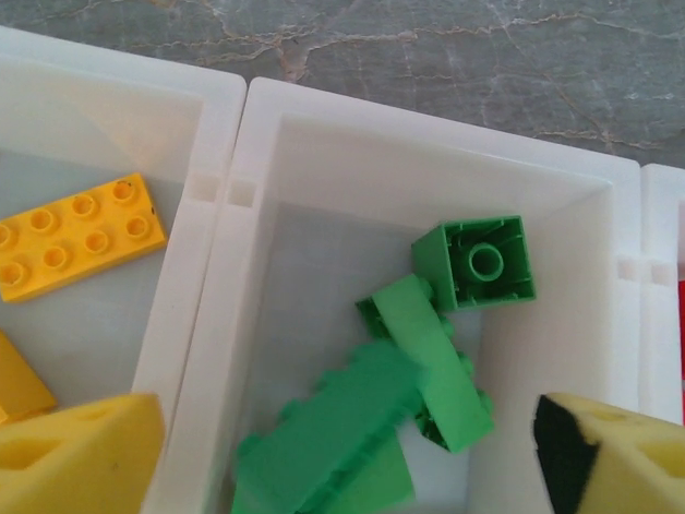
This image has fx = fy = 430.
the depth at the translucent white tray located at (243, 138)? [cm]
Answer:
That's 11.4 centimeters.
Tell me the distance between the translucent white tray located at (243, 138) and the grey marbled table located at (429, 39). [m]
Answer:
Straight line: 0.154 meters.
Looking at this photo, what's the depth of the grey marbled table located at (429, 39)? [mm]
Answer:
Roughly 224 millimeters from the viewpoint.
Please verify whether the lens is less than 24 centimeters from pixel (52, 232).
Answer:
yep
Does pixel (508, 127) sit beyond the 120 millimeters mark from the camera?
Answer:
yep
